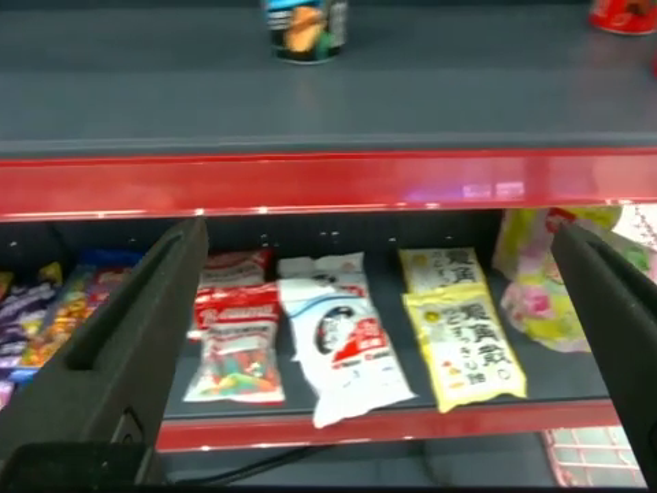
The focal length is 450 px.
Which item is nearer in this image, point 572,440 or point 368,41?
point 368,41

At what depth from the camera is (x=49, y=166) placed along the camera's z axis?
294 millimetres

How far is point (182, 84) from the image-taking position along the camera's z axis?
370mm

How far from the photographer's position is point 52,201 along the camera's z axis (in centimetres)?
30.3

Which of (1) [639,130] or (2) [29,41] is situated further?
(2) [29,41]

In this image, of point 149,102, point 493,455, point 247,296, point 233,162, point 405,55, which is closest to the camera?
point 233,162

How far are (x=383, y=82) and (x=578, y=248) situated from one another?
285mm

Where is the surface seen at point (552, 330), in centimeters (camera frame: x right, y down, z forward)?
(32.1, 12.1, 62.5)

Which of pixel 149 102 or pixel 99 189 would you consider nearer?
pixel 99 189

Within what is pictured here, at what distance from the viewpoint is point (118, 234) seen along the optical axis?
2.381ft

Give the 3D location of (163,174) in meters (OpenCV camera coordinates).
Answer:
(-0.106, -0.046, 0.296)

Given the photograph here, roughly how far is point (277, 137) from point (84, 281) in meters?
0.535

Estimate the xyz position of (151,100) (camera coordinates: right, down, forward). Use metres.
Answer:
(-0.134, -0.111, 0.350)

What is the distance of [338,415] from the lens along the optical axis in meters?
0.549

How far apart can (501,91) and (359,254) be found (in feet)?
1.422

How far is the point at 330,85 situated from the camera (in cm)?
36.1

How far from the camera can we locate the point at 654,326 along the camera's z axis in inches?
3.36

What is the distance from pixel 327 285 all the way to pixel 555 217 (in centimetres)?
32.7

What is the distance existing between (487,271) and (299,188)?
53.4cm

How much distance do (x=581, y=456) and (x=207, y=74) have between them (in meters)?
0.985

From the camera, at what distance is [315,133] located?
30.4cm

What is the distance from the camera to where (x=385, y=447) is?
918 millimetres

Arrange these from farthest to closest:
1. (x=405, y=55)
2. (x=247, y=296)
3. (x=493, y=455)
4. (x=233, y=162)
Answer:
(x=493, y=455)
(x=247, y=296)
(x=405, y=55)
(x=233, y=162)
